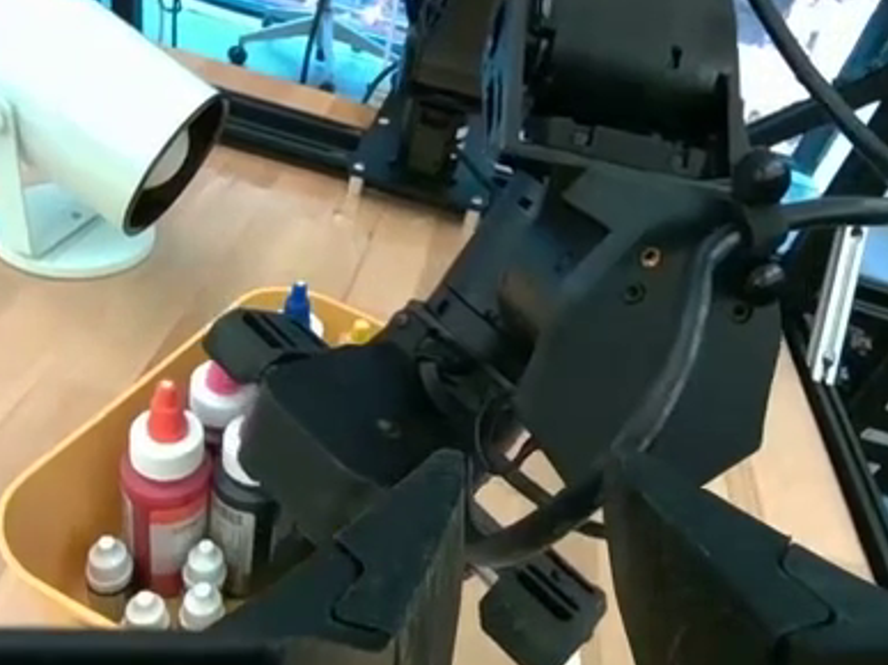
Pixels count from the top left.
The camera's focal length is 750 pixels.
If this photo were cropped to just its right half, would most of the orange tray near <60, 501> survive the crop? Return JSON.
=> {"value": "no"}
Which way should the wrist camera pan, left or right, to push the white-capped bottle near <198, 599> out of the image soonest? Return JSON.
=> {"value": "right"}
Moving sideways, through which edge could the white-capped bottle near <198, 599> leave the frame after the shorter trip: left or right? Return JSON.
=> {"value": "left"}
Someone directly in front of the camera, looking back at it, wants to face the orange tray near <60, 501>. Should they turn right or left? Return JSON.
=> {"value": "right"}
